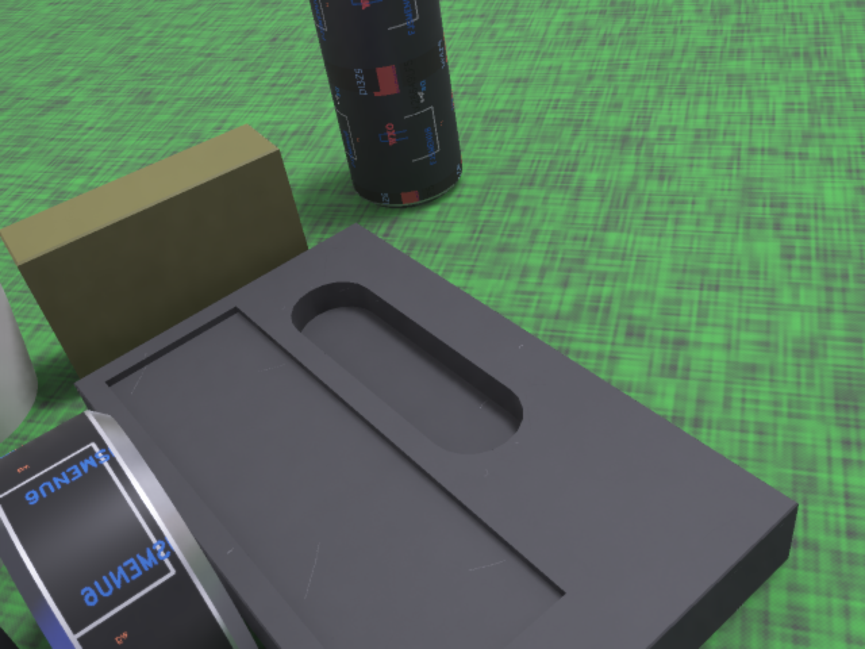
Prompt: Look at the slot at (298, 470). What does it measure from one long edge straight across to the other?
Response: 2.1 inches

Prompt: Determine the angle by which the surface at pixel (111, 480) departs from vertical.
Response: 78°

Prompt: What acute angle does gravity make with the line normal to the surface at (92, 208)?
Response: 0°

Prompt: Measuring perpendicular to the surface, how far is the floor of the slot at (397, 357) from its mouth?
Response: 0.5 inches

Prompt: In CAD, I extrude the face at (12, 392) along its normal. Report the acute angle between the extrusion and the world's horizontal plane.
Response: 9°

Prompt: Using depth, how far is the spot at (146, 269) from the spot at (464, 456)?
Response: 5.9 inches

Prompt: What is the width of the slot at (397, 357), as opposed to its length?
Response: 1.2 inches

